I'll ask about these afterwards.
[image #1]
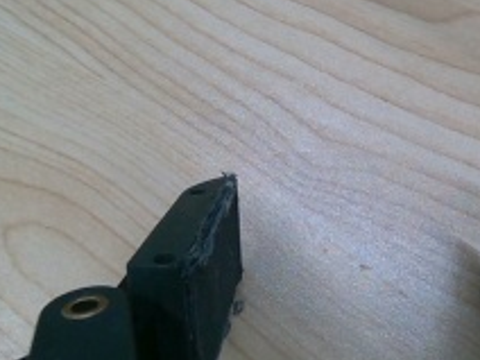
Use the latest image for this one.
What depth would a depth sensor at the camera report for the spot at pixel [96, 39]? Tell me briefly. Depth: 15.4 centimeters.
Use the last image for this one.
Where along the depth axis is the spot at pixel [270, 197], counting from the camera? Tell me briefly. Roughly 11.7 centimeters from the viewpoint.
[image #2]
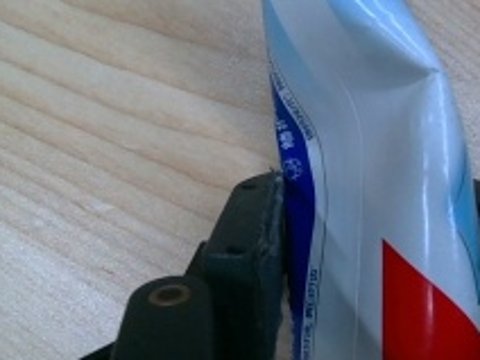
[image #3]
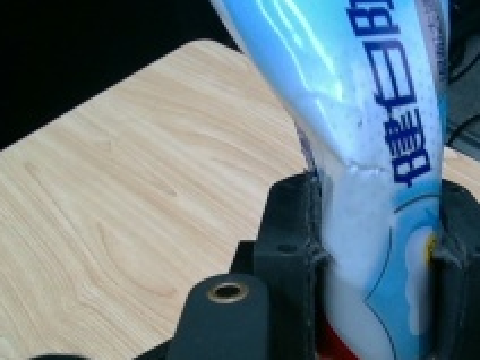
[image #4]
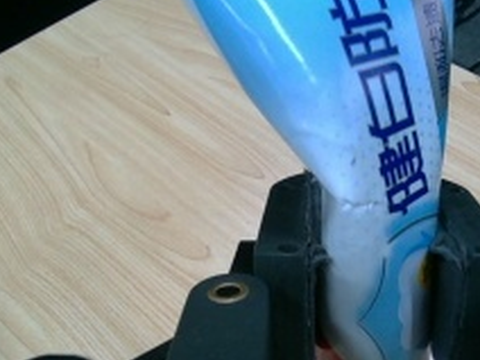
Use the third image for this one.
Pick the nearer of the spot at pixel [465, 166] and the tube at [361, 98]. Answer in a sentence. The tube at [361, 98] is closest.
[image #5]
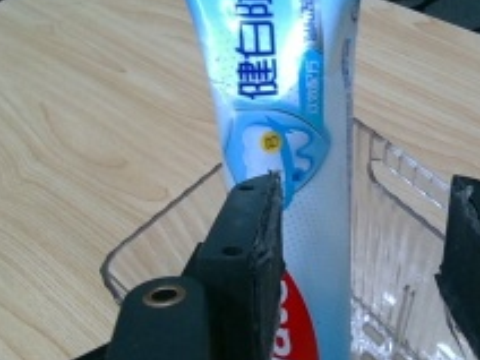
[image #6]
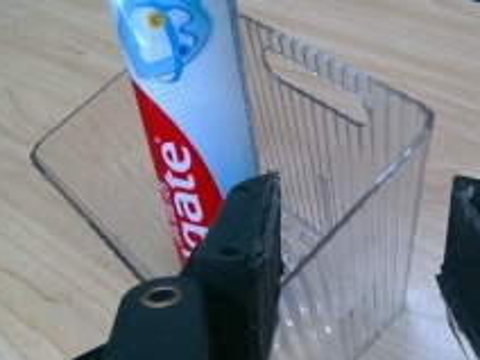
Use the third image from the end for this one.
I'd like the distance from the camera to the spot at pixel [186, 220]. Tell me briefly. 32.0 centimeters, roughly.
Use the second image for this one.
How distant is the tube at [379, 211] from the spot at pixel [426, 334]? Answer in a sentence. My estimate is 1.9 centimeters.
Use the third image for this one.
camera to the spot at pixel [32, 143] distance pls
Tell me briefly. Approximately 50.0 centimeters.
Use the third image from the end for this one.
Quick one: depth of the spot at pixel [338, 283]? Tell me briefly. 7.9 centimeters or so.
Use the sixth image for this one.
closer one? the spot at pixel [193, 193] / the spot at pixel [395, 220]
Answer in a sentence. It looks like the spot at pixel [395, 220] is nearer.
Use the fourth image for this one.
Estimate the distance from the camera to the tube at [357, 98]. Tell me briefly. Estimated at 7.3 centimeters.
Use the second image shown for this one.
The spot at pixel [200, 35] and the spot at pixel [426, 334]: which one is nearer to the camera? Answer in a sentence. The nearer one is the spot at pixel [426, 334].
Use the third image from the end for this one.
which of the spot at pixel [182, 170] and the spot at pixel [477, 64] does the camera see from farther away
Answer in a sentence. That's the spot at pixel [477, 64].
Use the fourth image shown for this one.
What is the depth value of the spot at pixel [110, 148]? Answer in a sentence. I'd estimate 37.3 centimeters.
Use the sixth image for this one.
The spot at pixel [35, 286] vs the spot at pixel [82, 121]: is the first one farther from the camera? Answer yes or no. Yes
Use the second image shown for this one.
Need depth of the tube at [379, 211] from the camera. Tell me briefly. Roughly 7.3 centimeters.
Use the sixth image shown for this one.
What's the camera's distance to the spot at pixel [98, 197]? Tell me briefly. 20.7 centimeters from the camera.
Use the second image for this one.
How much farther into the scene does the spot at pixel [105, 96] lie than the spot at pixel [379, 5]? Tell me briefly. 5.6 centimeters farther.
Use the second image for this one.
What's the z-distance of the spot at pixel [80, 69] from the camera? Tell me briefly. Somewhere near 12.6 centimeters.
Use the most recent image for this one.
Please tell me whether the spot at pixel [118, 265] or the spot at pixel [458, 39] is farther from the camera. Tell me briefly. The spot at pixel [458, 39], I'd say.
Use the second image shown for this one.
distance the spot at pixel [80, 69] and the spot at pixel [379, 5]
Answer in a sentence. They're about 8.1 centimeters apart.
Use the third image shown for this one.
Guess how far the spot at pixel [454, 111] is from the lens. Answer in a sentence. The camera is 138.8 centimeters from the spot at pixel [454, 111].
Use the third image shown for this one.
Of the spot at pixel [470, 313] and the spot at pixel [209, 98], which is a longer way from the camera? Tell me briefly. The spot at pixel [209, 98].
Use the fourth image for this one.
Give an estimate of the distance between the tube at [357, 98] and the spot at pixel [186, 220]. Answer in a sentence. They're about 25.5 centimeters apart.
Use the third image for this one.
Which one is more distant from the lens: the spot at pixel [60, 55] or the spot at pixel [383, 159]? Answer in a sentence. The more distant is the spot at pixel [60, 55].
